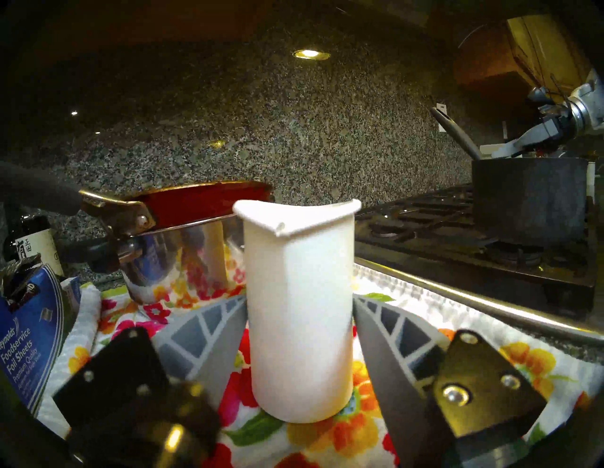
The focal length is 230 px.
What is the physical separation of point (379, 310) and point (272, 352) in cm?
5.2

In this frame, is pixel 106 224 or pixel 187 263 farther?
pixel 187 263

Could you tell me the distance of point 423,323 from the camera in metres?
0.081

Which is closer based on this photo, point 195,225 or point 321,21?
point 195,225

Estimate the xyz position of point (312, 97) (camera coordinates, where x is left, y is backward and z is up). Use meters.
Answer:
(-0.029, -0.551, 0.345)

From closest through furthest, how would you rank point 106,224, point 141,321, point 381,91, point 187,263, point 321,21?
point 106,224 < point 187,263 < point 141,321 < point 321,21 < point 381,91

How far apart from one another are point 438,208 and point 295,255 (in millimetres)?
519

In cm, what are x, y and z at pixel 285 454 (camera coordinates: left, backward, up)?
(0.8, -9.6, -10.9)

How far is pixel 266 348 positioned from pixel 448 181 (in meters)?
1.044

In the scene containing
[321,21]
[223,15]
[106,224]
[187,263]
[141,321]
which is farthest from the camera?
[321,21]

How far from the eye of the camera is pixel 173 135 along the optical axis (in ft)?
1.380

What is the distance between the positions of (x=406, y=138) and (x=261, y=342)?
0.824 metres

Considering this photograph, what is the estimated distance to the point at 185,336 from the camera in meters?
0.079

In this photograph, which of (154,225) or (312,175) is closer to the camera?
(154,225)

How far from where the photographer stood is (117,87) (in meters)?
0.354

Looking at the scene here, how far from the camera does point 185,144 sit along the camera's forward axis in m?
0.434

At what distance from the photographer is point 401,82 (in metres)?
0.694

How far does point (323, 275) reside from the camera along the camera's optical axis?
0.288 ft

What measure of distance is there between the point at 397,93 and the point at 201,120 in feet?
2.032

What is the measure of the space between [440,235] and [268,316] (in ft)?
1.030

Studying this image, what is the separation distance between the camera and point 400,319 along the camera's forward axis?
3.43 inches

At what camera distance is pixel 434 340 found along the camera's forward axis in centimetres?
7.1

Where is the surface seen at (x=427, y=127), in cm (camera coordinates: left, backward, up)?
(-46.3, -78.3, 39.6)
